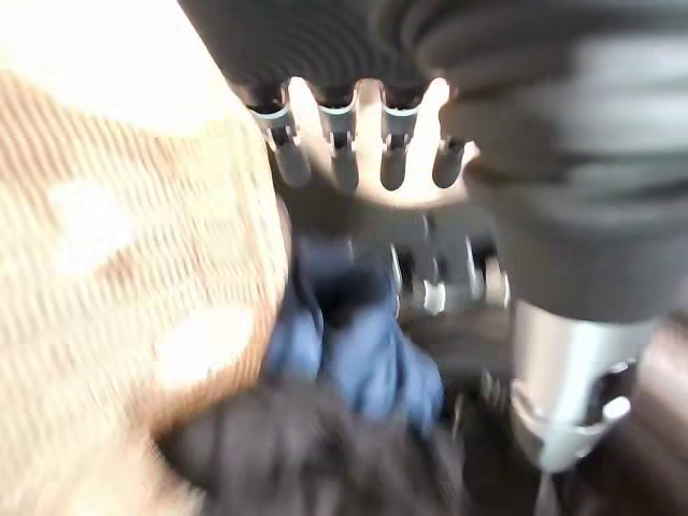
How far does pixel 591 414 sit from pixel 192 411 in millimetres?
193

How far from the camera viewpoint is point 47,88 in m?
0.15

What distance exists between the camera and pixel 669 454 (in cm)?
18.9

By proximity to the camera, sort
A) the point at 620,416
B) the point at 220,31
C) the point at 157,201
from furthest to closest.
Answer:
1. the point at 157,201
2. the point at 620,416
3. the point at 220,31

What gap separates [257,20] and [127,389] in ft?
0.58

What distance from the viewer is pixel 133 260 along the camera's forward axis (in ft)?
0.57

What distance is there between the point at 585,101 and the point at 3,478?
0.22 m

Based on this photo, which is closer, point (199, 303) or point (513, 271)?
point (513, 271)

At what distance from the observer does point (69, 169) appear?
0.515 ft

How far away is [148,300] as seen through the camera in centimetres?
17.8

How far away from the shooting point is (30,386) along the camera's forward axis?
0.14 metres

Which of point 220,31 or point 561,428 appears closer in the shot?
point 220,31

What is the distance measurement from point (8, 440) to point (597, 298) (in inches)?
8.30

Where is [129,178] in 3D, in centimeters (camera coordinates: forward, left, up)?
(17.3, 11.3, 5.0)

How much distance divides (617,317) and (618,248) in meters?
0.02

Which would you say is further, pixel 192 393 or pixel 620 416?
pixel 192 393

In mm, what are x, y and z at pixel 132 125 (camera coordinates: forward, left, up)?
(175, 113, 79)

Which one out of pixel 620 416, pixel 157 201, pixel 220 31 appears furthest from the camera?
pixel 157 201

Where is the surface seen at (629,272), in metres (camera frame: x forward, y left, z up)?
(0.067, -0.055, 0.001)

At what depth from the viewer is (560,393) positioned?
0.417 feet

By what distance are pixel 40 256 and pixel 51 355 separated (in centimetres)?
4.4

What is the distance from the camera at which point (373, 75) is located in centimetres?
7.2

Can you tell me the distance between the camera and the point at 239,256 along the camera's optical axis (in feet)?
0.68
